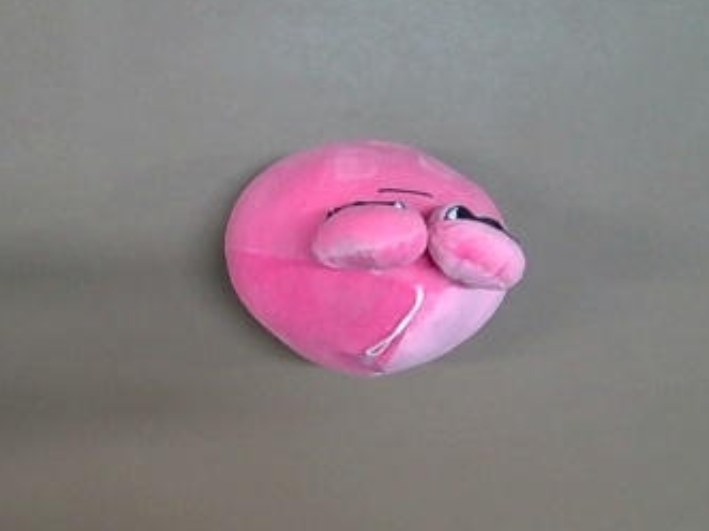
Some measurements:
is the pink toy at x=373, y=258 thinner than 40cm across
Yep
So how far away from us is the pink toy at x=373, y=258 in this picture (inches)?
Around 16.8in
